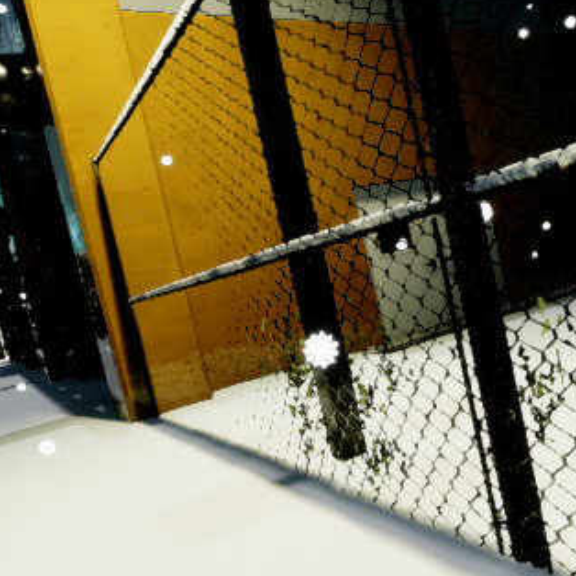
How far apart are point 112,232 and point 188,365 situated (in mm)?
1773

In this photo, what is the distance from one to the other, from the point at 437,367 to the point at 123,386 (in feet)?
11.7

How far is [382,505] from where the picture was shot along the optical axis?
287 centimetres

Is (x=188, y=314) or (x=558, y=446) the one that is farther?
(x=188, y=314)

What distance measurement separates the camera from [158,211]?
7310 mm

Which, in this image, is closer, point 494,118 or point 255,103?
point 255,103

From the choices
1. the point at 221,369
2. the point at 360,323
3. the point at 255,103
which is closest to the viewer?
the point at 255,103

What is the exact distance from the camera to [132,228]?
7167mm

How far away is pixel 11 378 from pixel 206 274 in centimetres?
1912

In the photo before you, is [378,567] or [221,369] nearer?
[378,567]

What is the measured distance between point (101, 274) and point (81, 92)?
206 cm

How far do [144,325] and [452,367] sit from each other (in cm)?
360

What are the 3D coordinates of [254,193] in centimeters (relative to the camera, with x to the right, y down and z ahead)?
(-42, -130, 840)

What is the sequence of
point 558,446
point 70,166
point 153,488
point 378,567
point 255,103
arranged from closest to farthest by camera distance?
point 378,567
point 558,446
point 255,103
point 153,488
point 70,166

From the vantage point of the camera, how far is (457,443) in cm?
347

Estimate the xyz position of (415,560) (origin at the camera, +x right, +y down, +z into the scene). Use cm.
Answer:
(52, 110, 226)

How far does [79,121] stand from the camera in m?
7.03

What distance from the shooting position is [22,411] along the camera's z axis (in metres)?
10.7

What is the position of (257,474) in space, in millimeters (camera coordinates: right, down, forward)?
(-177, 1231, 3862)

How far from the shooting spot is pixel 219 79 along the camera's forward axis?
8.34 metres

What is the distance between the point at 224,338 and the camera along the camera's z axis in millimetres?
8034

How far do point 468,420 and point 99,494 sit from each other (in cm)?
266

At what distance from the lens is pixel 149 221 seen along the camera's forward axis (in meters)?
7.26
